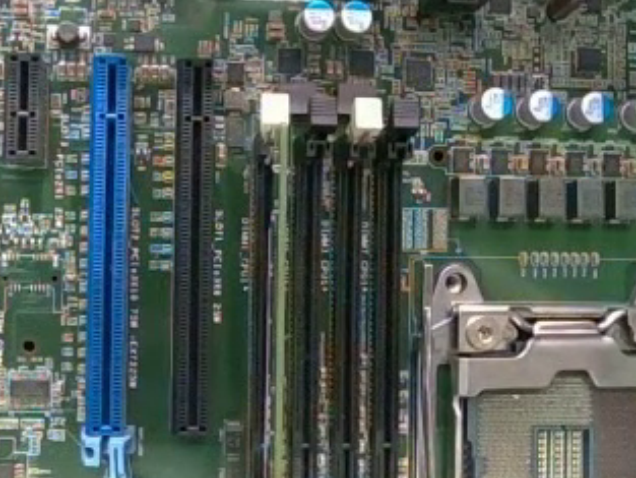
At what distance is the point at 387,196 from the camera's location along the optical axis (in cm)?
20.5

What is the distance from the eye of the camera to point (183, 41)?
201 mm

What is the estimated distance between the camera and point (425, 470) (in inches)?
8.06

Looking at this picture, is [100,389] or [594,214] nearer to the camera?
[100,389]

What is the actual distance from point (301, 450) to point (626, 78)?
13.1 cm

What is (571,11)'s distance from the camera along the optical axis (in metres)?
0.215

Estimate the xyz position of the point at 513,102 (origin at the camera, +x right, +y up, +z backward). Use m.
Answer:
(0.051, 0.036, -0.216)

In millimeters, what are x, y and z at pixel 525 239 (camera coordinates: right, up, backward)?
(54, 0, -215)

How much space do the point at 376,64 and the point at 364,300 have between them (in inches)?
2.40

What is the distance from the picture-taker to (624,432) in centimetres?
21.5

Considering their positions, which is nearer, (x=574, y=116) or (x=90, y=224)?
(x=90, y=224)

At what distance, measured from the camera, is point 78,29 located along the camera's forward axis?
19.6cm

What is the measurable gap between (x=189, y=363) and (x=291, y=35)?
87 millimetres

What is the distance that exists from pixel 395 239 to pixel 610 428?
0.076 metres

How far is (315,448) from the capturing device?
0.201 meters

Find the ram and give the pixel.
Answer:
[281,328]

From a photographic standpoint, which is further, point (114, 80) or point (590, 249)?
point (590, 249)

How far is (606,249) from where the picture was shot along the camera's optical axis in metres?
0.219
